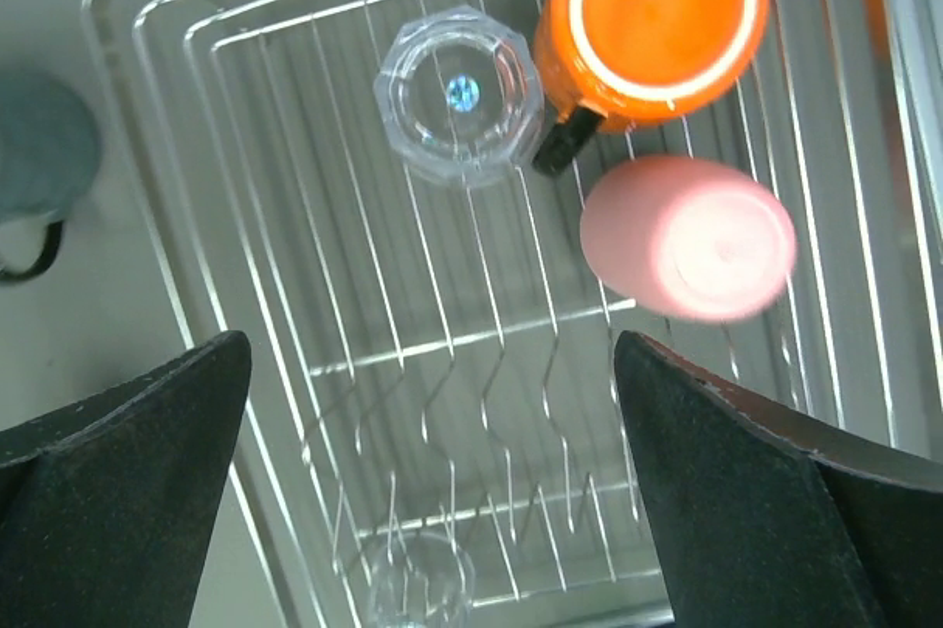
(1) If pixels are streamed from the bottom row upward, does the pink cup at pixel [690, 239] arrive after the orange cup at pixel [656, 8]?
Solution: no
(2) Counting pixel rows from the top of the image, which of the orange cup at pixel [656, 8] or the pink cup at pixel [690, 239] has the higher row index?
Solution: the pink cup
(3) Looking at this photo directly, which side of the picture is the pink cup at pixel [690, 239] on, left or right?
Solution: right
